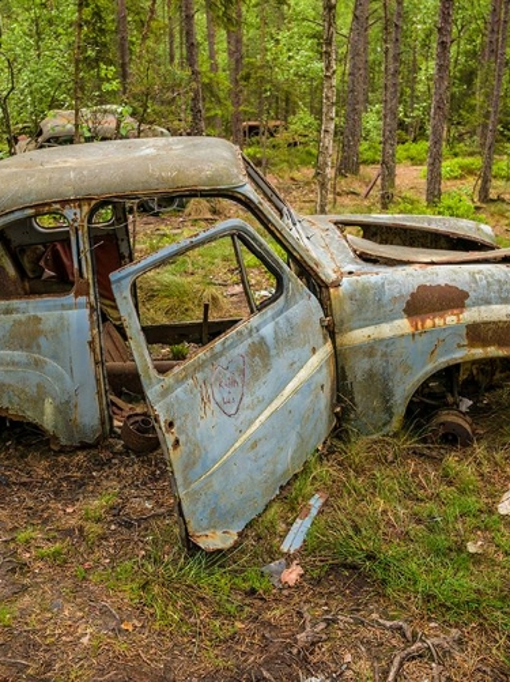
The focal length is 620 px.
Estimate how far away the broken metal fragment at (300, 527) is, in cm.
333.0
